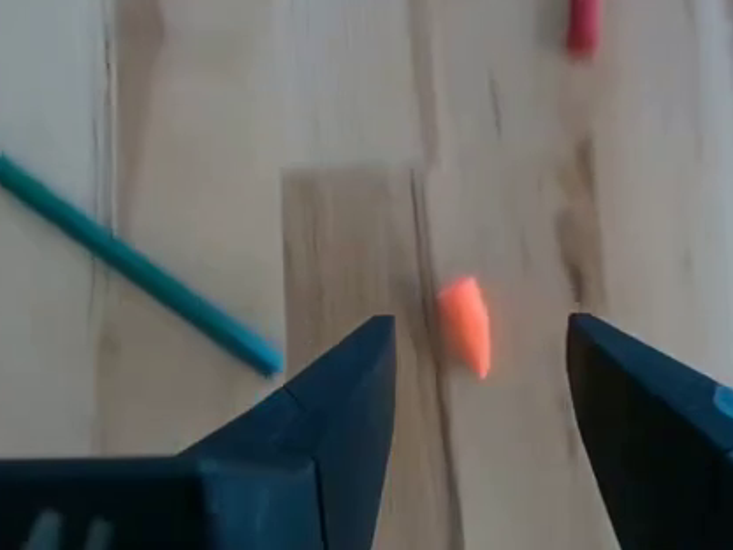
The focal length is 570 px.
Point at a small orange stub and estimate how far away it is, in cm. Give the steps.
Position in the image: (464, 325)
Edges: (453, 282), (484, 376)
Span in pixels = sqrt((484 - 453)^2 + (376 - 282)^2) = 99 px
Physical span: about 2.6 cm
Depth = focal length * physical span / span in pixels = 570 * 2.6 / 99 = 15.0 cm
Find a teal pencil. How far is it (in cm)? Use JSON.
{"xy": [74, 224], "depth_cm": 15.0}
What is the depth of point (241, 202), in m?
0.153
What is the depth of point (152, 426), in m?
0.147
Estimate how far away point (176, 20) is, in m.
0.157
